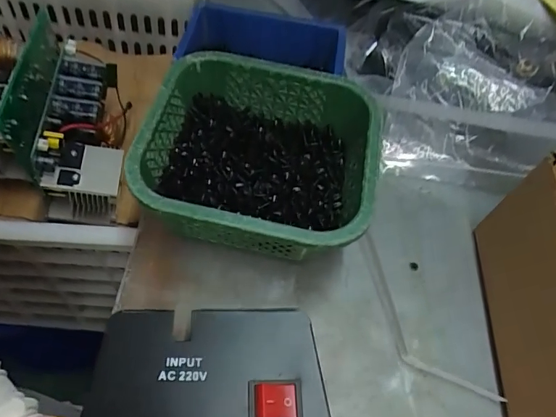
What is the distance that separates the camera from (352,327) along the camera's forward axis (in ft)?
1.050

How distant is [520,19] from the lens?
0.374 m

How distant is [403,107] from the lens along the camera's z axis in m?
0.381

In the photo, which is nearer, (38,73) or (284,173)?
(284,173)

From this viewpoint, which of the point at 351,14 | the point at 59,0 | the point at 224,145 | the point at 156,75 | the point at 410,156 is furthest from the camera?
the point at 59,0

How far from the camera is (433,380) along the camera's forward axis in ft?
1.000

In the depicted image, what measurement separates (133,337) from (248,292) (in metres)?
0.089

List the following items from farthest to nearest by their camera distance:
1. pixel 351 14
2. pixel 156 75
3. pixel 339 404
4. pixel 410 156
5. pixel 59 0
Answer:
pixel 59 0 → pixel 156 75 → pixel 351 14 → pixel 410 156 → pixel 339 404

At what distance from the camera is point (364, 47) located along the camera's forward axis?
1.420 ft

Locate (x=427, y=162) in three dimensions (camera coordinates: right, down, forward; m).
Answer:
(0.136, -0.042, 0.404)

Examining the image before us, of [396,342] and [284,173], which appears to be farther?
[284,173]

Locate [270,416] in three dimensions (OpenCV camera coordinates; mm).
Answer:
(-5, 121, 251)

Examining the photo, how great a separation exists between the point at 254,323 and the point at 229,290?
4.7 cm

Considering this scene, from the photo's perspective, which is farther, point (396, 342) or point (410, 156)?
point (410, 156)

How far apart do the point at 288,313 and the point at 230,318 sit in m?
0.039

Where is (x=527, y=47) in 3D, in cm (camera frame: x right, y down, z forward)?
(20.6, -13.4, 37.3)

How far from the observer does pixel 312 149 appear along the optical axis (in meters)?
0.372

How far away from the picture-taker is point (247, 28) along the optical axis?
43.1 cm

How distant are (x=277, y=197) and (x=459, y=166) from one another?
180mm

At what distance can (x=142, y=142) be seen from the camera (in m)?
0.296

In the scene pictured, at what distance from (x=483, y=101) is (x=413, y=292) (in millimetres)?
167

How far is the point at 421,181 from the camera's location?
1.297 feet

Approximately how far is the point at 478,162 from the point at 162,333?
30.3cm
